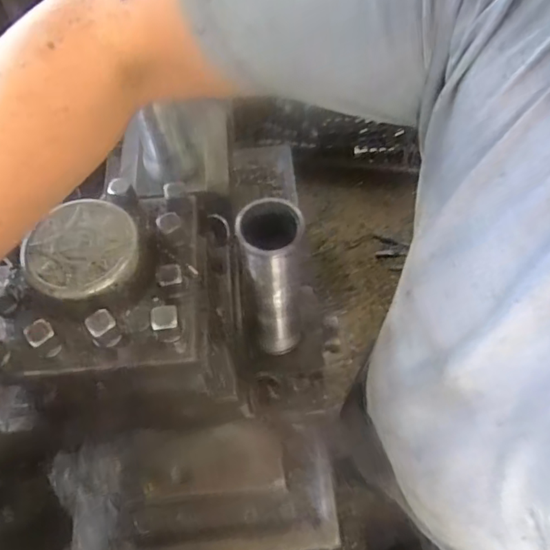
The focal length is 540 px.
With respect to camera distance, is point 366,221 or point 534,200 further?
point 366,221

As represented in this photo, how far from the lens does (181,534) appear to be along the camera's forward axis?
19.54 inches

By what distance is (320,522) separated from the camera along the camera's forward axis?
0.49 m

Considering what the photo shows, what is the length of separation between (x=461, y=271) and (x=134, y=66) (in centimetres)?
20.3

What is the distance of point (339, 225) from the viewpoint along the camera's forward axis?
1.69 m

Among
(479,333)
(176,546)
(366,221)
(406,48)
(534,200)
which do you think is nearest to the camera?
(534,200)

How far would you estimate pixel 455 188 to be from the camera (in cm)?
25.8

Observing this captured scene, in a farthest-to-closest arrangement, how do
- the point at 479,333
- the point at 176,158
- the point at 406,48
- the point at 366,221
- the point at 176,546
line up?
the point at 366,221 > the point at 176,158 > the point at 176,546 > the point at 479,333 > the point at 406,48

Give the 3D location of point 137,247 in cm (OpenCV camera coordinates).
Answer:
(-9.9, -2.0, 38.8)

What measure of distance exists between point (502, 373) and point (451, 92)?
14.4 cm

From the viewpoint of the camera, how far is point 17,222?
32.3 cm

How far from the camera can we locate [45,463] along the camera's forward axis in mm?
636

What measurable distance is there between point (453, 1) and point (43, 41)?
20.0cm

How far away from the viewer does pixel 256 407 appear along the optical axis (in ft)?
1.77

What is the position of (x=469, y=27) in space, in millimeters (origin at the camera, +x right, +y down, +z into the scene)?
(80, -101, 221)

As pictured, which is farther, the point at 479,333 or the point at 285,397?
the point at 285,397

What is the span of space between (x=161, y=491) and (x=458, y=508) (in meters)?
0.28

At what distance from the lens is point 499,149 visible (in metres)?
0.23

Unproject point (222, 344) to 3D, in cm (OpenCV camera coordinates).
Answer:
(-4.8, 6.5, 50.0)

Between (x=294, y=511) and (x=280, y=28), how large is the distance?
1.379 feet

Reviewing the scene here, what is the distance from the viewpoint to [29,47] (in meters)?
0.28

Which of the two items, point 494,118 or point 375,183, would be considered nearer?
point 494,118

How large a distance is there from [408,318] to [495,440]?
3.45 inches
